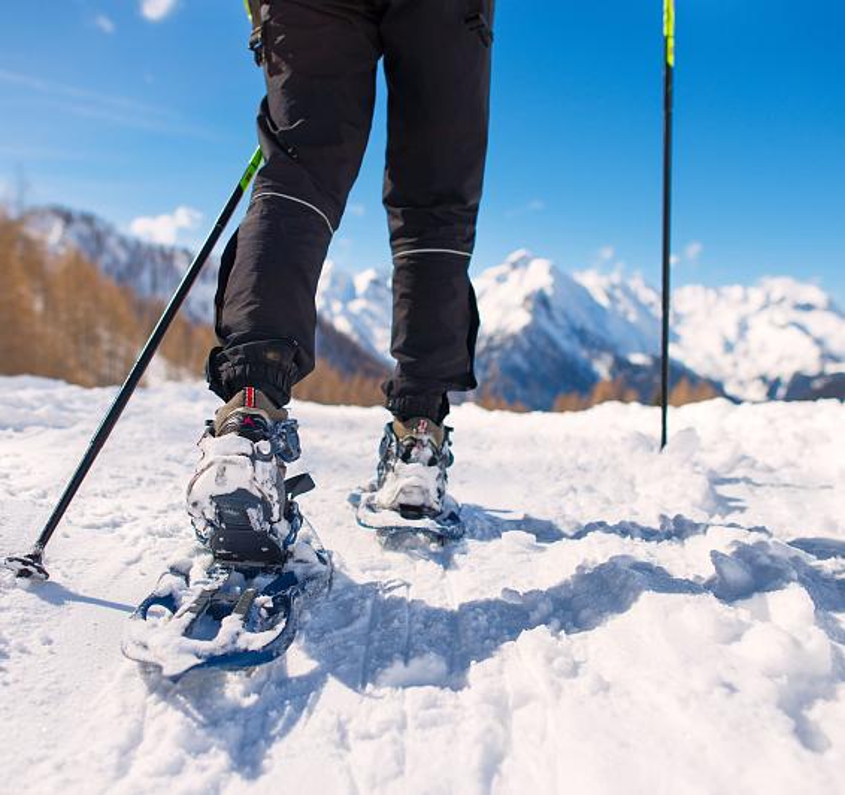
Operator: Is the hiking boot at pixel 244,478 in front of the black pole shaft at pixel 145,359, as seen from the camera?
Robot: yes
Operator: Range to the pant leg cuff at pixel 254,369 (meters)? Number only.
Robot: 1.132
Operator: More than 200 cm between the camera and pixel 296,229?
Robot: no
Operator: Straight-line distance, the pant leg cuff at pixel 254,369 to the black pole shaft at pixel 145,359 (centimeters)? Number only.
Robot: 37.3
